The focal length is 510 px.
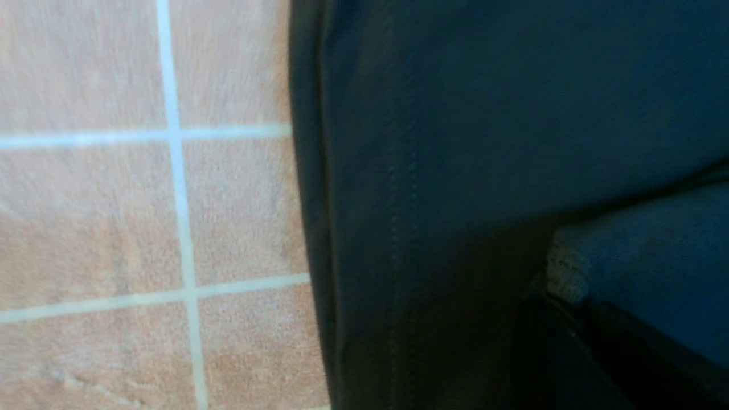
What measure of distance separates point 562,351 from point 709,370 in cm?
2.3

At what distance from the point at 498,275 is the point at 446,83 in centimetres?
5.1

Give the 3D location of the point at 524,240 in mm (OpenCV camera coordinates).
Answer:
(41, 8, 135)

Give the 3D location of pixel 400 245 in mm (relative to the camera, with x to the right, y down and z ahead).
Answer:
(8, 9, 128)

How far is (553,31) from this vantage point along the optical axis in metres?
0.130

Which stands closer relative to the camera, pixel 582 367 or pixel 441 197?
pixel 582 367

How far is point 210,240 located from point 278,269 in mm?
19

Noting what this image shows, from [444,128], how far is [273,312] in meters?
0.067

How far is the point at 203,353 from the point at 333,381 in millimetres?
36

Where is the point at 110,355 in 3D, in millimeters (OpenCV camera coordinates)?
(-65, 37, 132)

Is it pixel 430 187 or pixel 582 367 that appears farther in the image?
pixel 430 187

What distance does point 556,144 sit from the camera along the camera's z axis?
0.133m

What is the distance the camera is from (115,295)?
12.9cm

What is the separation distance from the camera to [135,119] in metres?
0.122

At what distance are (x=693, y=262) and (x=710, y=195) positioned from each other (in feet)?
0.063

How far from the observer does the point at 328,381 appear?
142 mm

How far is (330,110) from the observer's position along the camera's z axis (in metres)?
0.123

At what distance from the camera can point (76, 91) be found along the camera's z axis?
0.118 meters

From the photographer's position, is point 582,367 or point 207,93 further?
point 207,93

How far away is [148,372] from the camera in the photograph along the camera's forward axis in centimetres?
13.5

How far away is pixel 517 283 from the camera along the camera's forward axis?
5.34 inches
